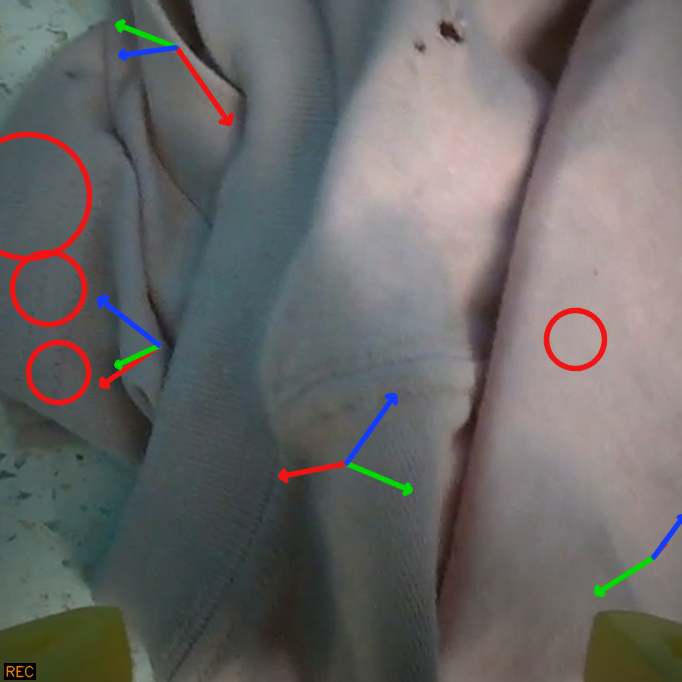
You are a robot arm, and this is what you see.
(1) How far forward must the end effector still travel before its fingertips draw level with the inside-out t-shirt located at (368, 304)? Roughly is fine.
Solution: About 3 cm
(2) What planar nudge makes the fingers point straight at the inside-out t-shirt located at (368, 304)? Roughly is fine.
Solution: Right 0 cm; up 3 cm
